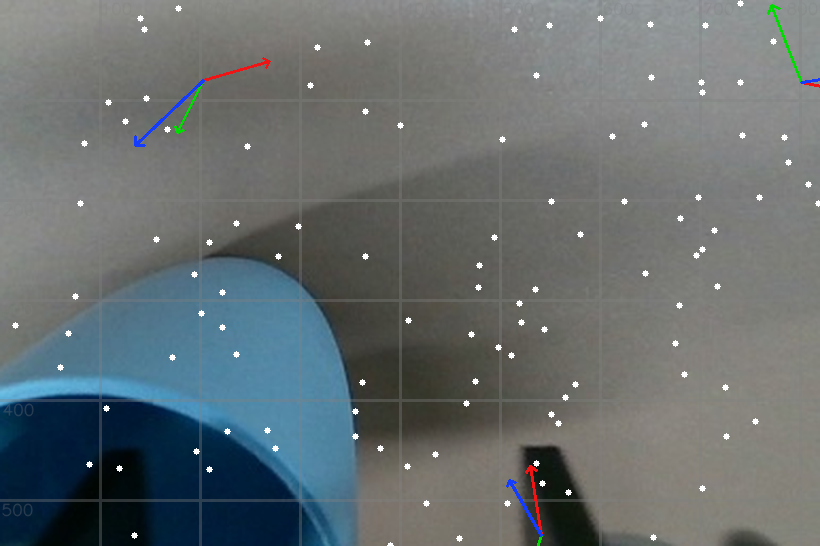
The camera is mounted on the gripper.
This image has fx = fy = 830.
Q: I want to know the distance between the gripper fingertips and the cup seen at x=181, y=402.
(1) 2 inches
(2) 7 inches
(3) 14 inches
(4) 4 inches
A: (1)
